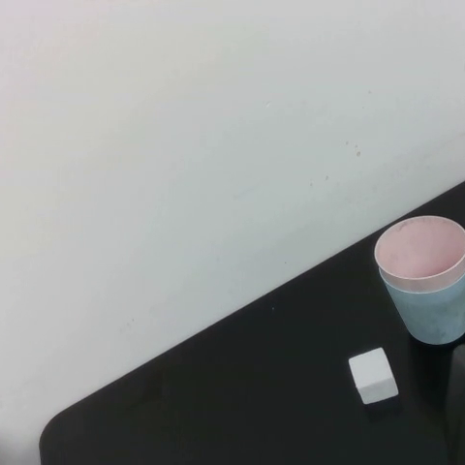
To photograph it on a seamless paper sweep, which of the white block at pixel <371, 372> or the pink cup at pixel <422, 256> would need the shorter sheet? The white block
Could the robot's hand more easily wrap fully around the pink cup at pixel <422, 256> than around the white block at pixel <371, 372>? No
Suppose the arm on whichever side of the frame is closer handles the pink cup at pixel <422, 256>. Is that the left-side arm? No
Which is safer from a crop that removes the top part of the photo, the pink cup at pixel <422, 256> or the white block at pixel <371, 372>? The white block
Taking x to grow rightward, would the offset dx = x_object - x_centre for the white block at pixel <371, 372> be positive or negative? Positive
